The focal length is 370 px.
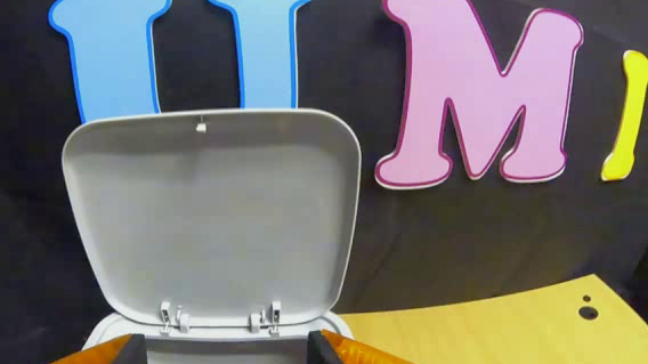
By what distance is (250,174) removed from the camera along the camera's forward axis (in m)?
0.226

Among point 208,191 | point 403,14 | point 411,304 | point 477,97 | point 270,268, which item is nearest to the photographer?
point 208,191

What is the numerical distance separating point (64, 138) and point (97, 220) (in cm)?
28.4

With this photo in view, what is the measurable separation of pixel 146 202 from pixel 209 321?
0.140m

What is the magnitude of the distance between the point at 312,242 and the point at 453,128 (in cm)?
32.2

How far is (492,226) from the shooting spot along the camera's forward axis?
0.596 meters

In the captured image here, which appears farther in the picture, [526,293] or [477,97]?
[526,293]

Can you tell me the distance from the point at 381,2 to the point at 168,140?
0.334 metres

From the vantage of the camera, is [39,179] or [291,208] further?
[39,179]

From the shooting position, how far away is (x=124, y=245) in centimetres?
22.9

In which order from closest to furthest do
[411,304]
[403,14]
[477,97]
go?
1. [403,14]
2. [477,97]
3. [411,304]

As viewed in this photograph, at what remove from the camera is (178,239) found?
0.778 feet

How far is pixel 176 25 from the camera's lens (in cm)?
35.8

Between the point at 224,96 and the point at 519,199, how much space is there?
514 millimetres

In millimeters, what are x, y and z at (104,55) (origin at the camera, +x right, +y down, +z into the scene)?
(-254, -175, 353)

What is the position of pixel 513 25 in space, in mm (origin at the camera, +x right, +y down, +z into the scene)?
(291, -241, 431)

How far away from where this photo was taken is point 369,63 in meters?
0.426

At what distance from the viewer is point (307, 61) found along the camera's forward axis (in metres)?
0.411

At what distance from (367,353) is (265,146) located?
14.5cm

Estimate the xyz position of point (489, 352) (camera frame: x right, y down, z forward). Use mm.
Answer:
(335, 351, 568)

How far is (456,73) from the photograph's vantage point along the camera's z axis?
0.447 m

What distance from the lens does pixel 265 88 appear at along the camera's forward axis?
416mm
